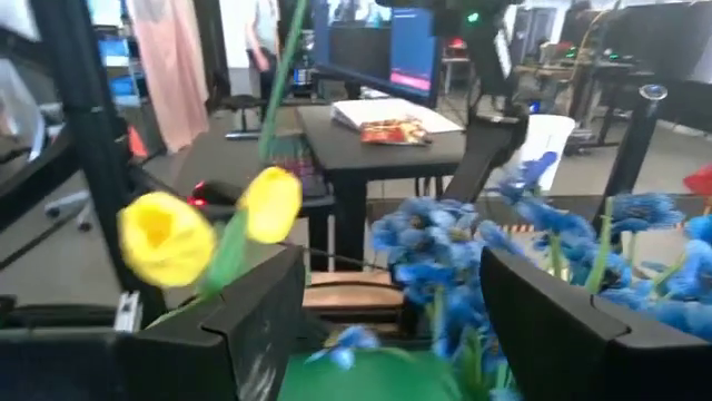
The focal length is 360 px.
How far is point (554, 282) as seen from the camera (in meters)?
0.079

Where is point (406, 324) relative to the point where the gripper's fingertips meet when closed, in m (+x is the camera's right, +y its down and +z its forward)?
(0.055, 0.153, 0.397)

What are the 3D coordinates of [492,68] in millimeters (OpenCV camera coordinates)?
(160, -164, 433)

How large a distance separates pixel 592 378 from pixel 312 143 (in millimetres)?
874

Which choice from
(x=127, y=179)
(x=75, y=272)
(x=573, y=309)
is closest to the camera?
(x=573, y=309)

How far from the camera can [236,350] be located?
0.199ft

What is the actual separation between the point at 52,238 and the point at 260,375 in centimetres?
292.6

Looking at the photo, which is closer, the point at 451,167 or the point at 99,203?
the point at 99,203

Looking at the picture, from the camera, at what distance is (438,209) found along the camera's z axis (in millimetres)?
216

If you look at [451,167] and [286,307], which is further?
[451,167]

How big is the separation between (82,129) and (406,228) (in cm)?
32.5

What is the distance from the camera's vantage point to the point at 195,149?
1.015 m

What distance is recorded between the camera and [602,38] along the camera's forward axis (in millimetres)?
3905

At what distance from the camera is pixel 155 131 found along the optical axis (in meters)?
3.388

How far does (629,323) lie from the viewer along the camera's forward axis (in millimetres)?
62

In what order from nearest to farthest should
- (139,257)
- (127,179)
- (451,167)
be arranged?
(139,257)
(127,179)
(451,167)

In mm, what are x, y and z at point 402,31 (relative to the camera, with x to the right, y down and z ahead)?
(86, -352, 733)

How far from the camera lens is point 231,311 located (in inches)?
2.58

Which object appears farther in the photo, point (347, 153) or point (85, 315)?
point (347, 153)

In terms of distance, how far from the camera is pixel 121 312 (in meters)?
0.418

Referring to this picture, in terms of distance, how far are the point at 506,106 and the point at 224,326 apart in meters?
0.525

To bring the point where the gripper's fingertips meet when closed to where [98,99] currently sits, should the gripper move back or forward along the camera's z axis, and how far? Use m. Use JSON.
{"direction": "forward", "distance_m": 0.220}

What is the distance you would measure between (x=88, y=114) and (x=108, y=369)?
38.8 cm

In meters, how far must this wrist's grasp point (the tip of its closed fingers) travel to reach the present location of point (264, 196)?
0.122

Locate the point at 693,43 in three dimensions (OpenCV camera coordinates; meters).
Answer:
(3.625, -1.730, 3.852)

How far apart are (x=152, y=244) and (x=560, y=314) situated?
0.135 meters

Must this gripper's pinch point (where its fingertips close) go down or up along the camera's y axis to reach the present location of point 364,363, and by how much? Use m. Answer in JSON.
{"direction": "down", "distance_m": 0.195}
